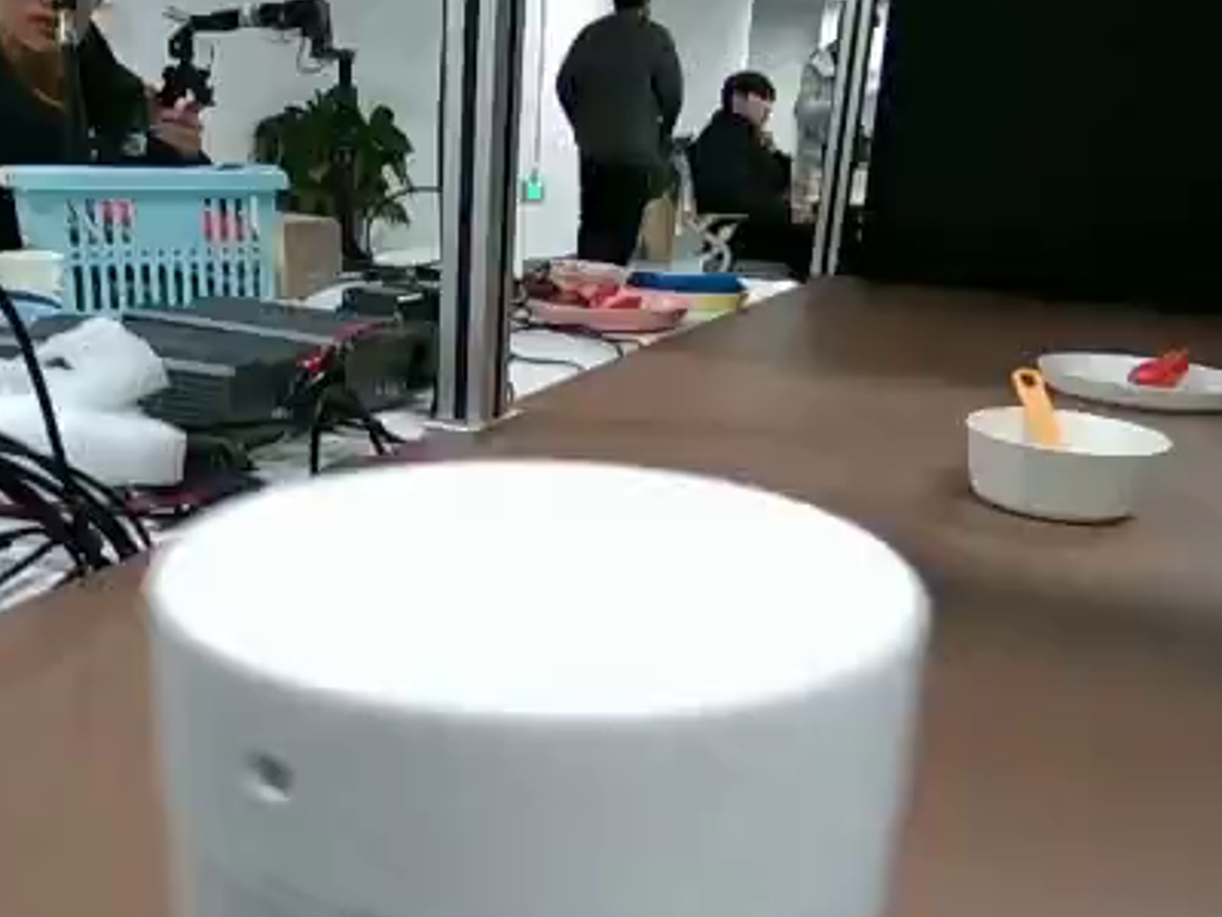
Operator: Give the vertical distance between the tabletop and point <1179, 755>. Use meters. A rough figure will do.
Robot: Its height is 0.00 m.
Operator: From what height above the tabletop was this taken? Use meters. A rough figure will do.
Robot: The camera is at 0.21 m.
